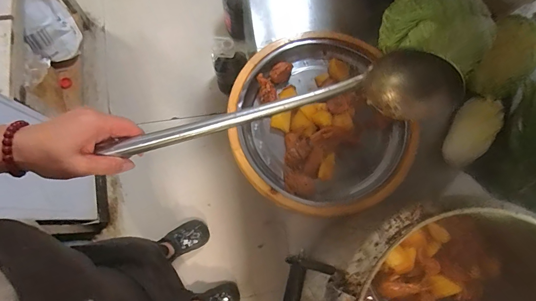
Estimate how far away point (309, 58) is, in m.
0.600
